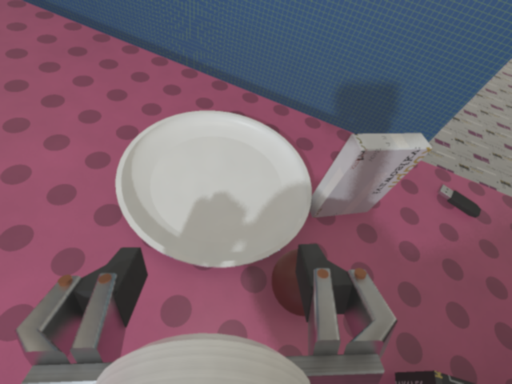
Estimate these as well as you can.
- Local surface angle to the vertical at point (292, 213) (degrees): 66
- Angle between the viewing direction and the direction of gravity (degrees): 37
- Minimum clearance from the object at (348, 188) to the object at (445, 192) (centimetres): 9.4
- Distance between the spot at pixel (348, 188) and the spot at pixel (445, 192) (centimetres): 14.8
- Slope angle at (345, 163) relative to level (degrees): 90
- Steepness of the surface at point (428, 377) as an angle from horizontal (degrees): 90
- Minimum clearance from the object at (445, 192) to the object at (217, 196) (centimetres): 14.9
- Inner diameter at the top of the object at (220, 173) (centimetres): 15.2
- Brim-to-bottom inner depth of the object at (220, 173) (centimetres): 1.3
